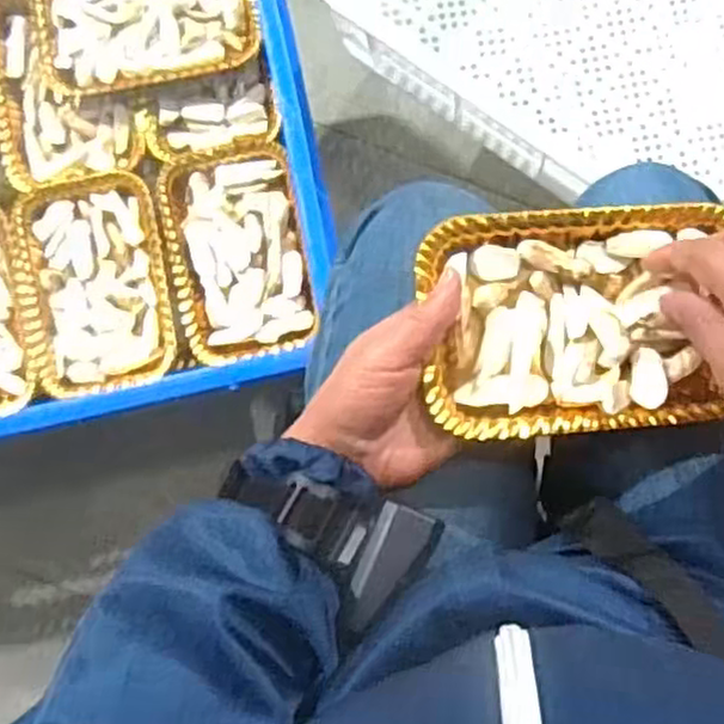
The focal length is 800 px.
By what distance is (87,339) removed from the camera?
735 mm

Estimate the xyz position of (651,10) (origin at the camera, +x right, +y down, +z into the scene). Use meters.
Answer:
(0.278, -0.337, 0.722)

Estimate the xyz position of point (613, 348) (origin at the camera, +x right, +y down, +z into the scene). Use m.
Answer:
(0.138, -0.008, 0.418)

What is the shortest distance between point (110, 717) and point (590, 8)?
690mm

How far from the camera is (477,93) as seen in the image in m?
0.731

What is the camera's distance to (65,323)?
0.738 meters

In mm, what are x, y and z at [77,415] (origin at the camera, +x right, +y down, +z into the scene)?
(-219, 42, 690)

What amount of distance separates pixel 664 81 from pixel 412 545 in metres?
0.531

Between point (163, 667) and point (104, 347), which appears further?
point (104, 347)

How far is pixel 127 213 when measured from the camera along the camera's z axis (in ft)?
2.403

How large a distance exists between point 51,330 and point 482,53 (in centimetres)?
45.6

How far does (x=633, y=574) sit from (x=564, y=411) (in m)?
0.094

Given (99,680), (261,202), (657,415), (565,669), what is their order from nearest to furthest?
(565,669), (99,680), (657,415), (261,202)

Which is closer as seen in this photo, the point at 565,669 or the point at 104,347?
the point at 565,669

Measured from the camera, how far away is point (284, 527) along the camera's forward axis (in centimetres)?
41.2

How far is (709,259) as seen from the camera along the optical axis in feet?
1.194

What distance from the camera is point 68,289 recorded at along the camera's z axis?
73.8 centimetres

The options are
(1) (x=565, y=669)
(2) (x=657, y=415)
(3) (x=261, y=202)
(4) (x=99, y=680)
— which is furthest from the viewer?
(3) (x=261, y=202)

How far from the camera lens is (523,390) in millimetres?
429

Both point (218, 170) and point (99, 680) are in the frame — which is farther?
point (218, 170)

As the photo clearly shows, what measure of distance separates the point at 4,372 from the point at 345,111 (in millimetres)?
442

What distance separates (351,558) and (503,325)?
0.148m

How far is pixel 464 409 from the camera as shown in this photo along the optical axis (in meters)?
0.437
